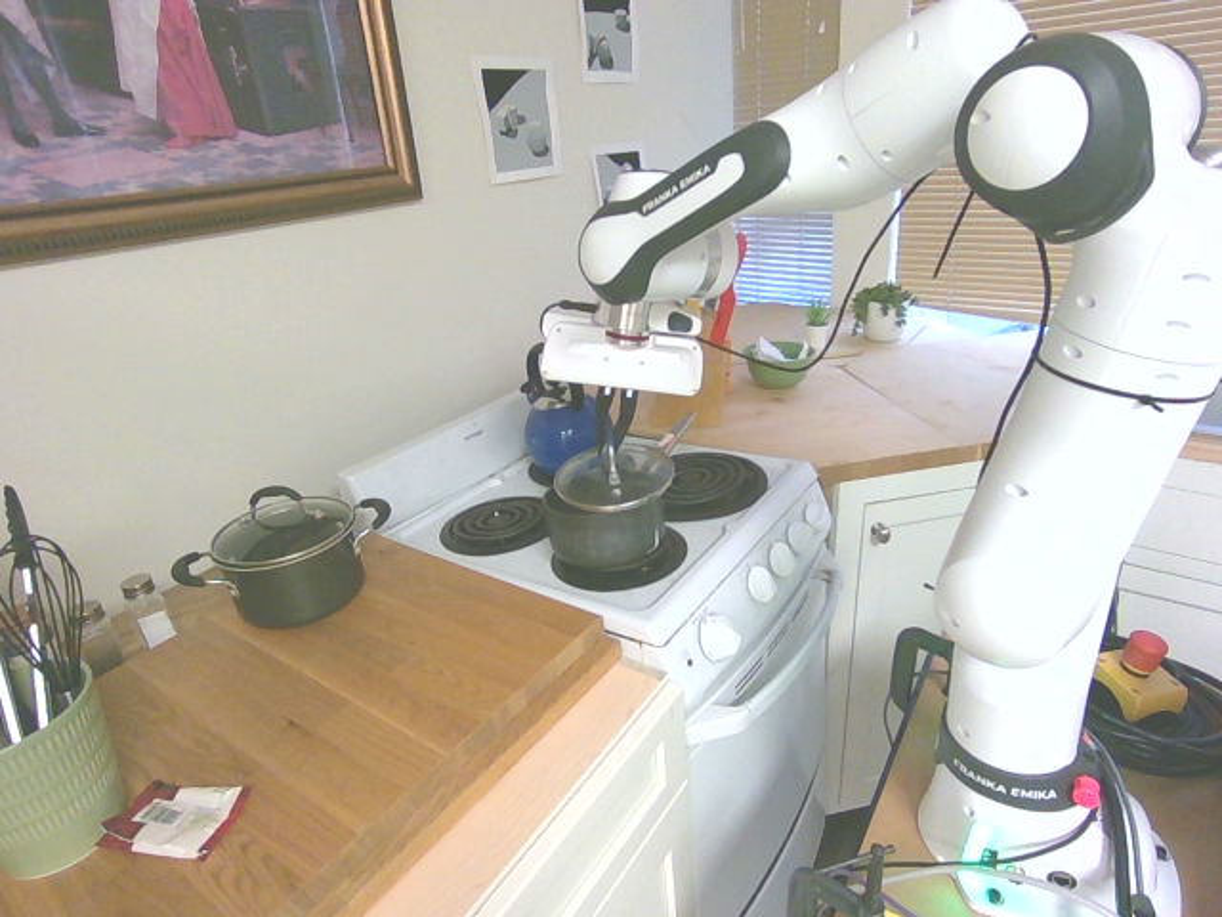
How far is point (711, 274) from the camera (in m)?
0.800
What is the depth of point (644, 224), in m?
0.718
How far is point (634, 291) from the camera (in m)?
0.755
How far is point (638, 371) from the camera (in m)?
0.939
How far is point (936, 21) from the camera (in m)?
0.540
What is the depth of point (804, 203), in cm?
65.3
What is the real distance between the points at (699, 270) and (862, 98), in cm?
24.3
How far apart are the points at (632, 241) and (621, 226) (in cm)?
2.1
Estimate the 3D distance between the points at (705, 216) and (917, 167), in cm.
17.4
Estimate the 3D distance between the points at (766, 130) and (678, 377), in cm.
36.1
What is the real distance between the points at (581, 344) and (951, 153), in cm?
46.2
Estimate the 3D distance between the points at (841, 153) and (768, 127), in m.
0.064
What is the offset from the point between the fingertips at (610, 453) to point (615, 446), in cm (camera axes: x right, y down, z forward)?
0.7, -1.0, -1.6
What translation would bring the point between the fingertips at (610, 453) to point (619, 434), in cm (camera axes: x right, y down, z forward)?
1.2, -2.4, -2.2
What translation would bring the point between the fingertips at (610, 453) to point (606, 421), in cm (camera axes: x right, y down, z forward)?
-0.5, -4.1, -2.9
